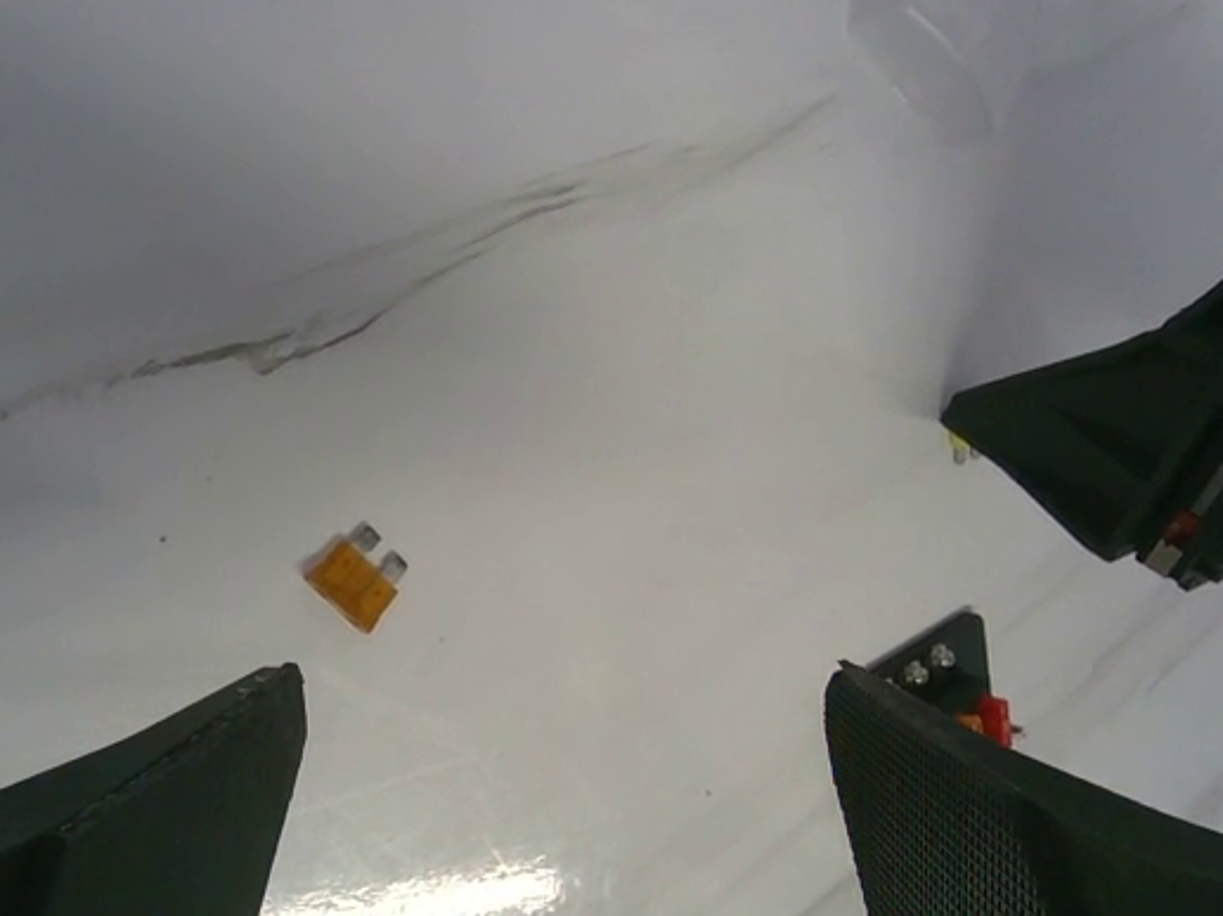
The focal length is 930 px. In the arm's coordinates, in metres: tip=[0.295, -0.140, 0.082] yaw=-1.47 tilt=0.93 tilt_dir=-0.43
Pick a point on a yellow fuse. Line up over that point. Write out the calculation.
Yellow fuse: pixel (360, 590)
Going straight down, the gripper lands at: (352, 614)
Error right in the picture ≈ 0.002 m
Error up in the picture ≈ 0.006 m
Picture right, in the arm's axes = (cos(yaw), sin(yaw)) = (cos(-1.47), sin(-1.47)) = (0.101, -0.995)
Picture up, in the arm's axes = (-sin(yaw), cos(yaw)) = (0.995, 0.101)
Move = error right * picture right + error up * picture up = 0.002 * (0.101, -0.995) + 0.006 * (0.995, 0.101) = (0.006, -0.001) m
New position = tip + move = (0.295, -0.140) + (0.006, -0.001) = (0.301, -0.141) m
Length of the move = sqrt(0.006^2 + (-0.001)^2) = 0.006 m
Lined up already (within 0.02 m)? 0.006 < 0.02, so yes
